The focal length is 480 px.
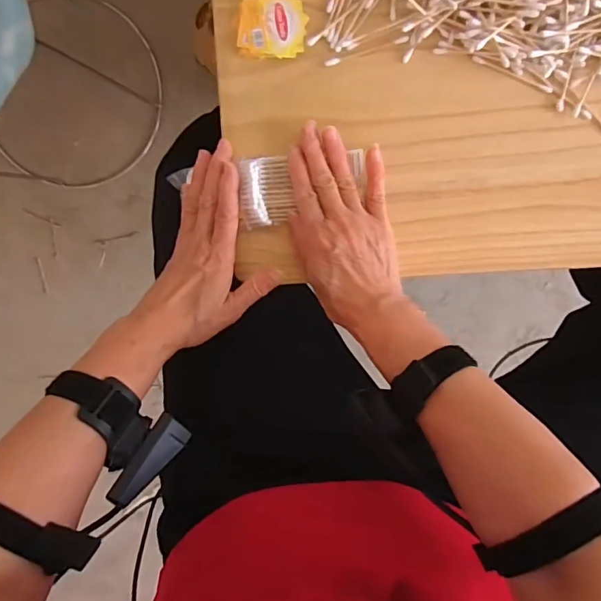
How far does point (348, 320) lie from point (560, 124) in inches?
9.52

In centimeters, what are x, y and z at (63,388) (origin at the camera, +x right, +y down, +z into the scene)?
(-16.7, 6.1, 34.5)

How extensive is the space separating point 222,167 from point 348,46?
143 millimetres

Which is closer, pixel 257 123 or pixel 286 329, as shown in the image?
pixel 257 123

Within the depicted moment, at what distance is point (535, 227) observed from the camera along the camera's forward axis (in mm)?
404

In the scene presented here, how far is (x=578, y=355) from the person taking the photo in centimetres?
49.7

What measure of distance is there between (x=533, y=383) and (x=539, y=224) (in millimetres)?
186

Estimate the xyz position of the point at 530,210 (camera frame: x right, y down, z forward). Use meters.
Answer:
(0.193, -0.076, 0.402)

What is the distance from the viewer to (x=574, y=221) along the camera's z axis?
401mm

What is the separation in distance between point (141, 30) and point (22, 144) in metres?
0.300

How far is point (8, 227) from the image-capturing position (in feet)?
3.051

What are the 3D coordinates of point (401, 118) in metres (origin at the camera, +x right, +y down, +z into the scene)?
(0.084, -0.152, 0.395)

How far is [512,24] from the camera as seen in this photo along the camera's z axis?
361 mm

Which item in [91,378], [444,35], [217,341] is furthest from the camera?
[217,341]

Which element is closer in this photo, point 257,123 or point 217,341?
point 257,123

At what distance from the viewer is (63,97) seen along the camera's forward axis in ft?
2.782

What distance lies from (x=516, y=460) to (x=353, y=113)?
0.931 feet

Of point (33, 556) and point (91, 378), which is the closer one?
point (33, 556)

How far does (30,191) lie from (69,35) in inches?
11.30

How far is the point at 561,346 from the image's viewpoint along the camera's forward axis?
20.16 inches

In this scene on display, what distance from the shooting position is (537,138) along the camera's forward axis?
1.310 ft

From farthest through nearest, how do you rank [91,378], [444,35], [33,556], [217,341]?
[217,341] → [444,35] → [91,378] → [33,556]

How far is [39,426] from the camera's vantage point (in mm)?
321
